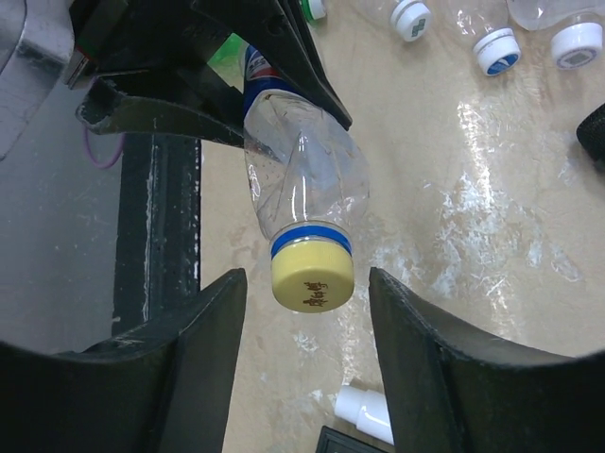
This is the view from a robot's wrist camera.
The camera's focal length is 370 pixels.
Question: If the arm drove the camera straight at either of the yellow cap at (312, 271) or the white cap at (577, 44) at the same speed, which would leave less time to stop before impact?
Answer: the yellow cap

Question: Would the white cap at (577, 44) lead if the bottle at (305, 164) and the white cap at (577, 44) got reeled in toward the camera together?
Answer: no

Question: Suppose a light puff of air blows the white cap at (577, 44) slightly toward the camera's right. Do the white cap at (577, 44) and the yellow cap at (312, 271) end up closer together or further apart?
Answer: further apart

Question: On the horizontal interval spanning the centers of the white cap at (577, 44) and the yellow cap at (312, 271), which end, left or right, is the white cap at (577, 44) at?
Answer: right

